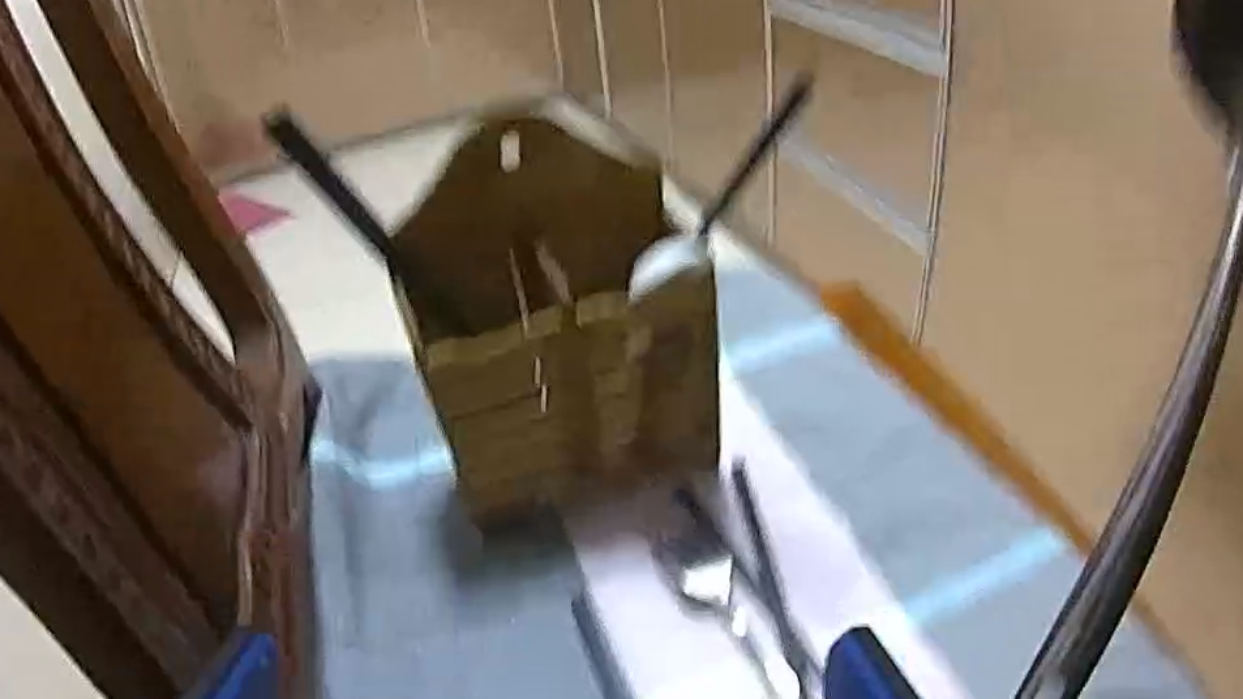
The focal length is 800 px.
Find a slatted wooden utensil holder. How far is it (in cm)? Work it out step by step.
Pixel: (575, 387)
Opposite edges: (515, 112), (602, 492)
Span in the image = √((602 − 515)² + (492 − 112)²) = 390 px
Real span ≈ 19.2 cm
Depth = focal length × real span / span in the image = 800 × 19.2 / 390 = 39.4 cm
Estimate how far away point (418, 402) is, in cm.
49.6
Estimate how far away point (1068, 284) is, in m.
0.689
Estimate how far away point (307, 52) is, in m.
1.999
